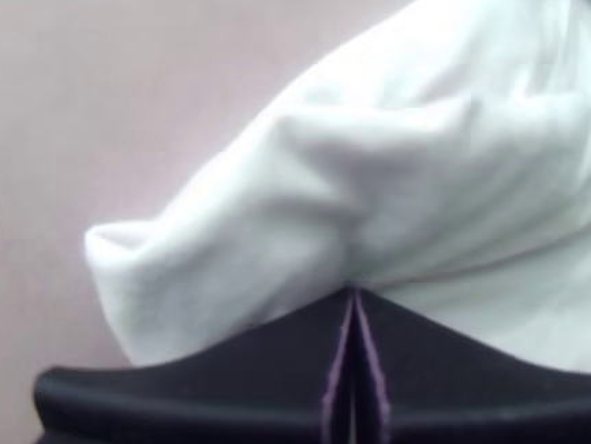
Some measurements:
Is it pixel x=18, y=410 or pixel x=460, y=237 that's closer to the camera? pixel x=18, y=410
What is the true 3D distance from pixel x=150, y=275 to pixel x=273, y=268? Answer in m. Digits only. 0.024
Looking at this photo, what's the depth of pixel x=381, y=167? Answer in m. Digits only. 0.100
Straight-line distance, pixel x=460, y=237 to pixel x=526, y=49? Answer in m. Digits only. 0.070
